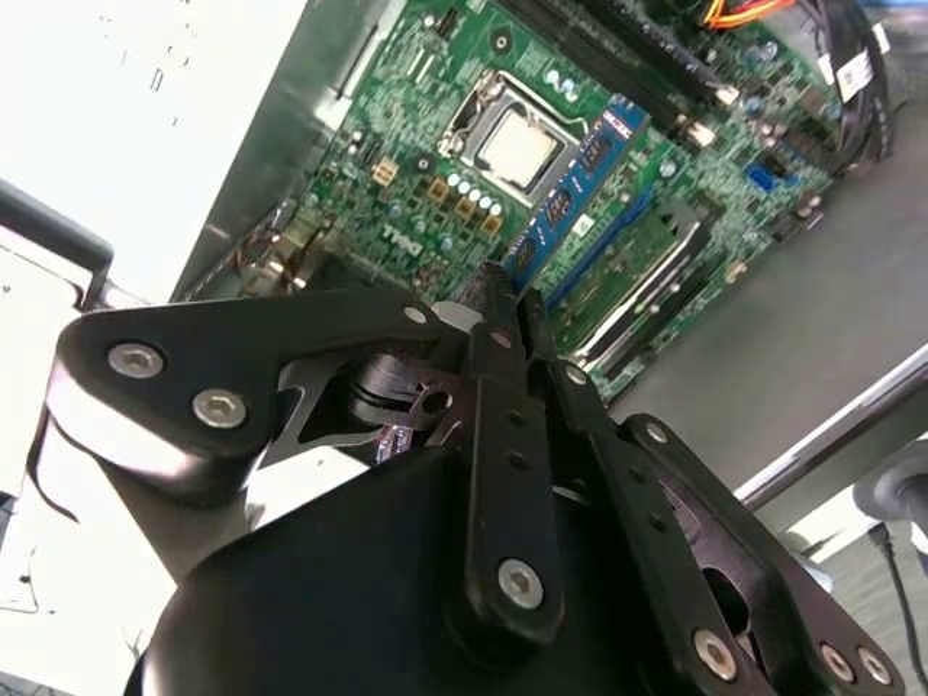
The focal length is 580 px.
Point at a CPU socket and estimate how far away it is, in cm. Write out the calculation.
Location: (503, 131)
Opposite edges: (487, 179), (539, 97)
Apparent span = sqrt((539 - 487)**2 + (179 - 97)**2) = 97 px
Physical span ~ 5.1 cm
Depth = focal length * physical span / apparent span = 580 * 5.1 / 97 = 30.5 cm
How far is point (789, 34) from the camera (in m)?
0.285
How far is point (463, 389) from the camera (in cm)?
10.8
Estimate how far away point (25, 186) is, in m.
0.197
